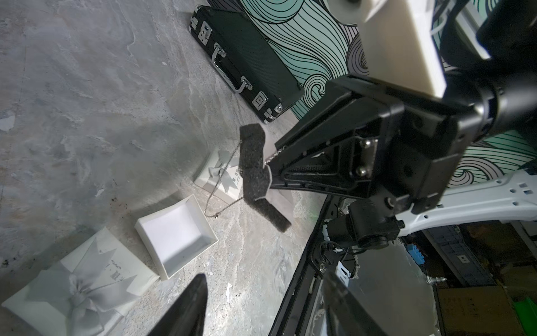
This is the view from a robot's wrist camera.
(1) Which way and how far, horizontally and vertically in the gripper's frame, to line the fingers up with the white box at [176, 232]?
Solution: Move the gripper 12 cm left and 10 cm down.
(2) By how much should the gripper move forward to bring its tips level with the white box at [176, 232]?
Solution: Around 13 cm to go.
